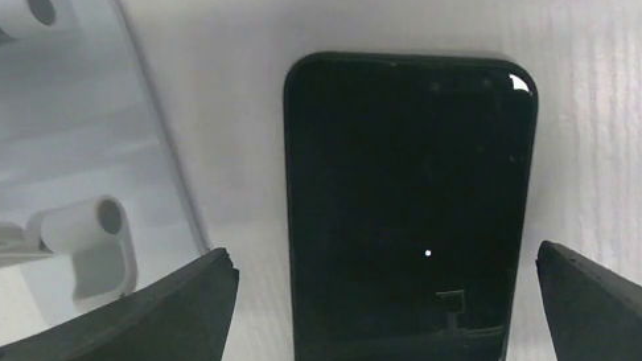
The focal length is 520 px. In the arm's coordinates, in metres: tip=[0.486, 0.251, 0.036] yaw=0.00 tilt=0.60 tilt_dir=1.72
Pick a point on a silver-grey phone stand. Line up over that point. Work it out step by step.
Silver-grey phone stand: at (61, 160)
Spot straight below the gripper: (390, 241)
Gap right in the picture ~ -0.109 m
Gap up in the picture ~ 0.023 m
Picture right, in the arm's axes = (cos(yaw), sin(yaw)) = (cos(0.00), sin(0.00)) = (1.000, 0.000)
Picture up, in the arm's axes = (-sin(yaw), cos(yaw)) = (0.000, 1.000)
Move = gap right * picture right + gap up * picture up = -0.109 * (1.000, 0.000) + 0.023 * (0.000, 1.000) = (-0.109, 0.023) m
New position = tip + move = (0.486, 0.251) + (-0.109, 0.023) = (0.377, 0.274) m
Distance to move = sqrt((-0.109)**2 + 0.023**2) = 0.111 m
Already lined up (within 0.02 m)? 0.111 >= 0.02, so no
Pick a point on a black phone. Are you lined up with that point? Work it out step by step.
Black phone: at (410, 266)
Spot straight below the gripper: (390, 241)
Gap right in the picture ~ 0.006 m
Gap up in the picture ~ -0.008 m
Picture right, in the arm's axes = (cos(yaw), sin(yaw)) = (cos(0.00), sin(0.00)) = (1.000, 0.000)
Picture up, in the arm's axes = (-sin(yaw), cos(yaw)) = (0.000, 1.000)
Move = gap right * picture right + gap up * picture up = 0.006 * (1.000, 0.000) + (-0.008) * (0.000, 1.000) = (0.006, -0.008) m
New position = tip + move = (0.486, 0.251) + (0.006, -0.008) = (0.492, 0.243) m
Distance to move = sqrt(0.006**2 + (-0.008)**2) = 0.010 m
Lined up (within 0.02 m)? 0.010 < 0.02, so yes
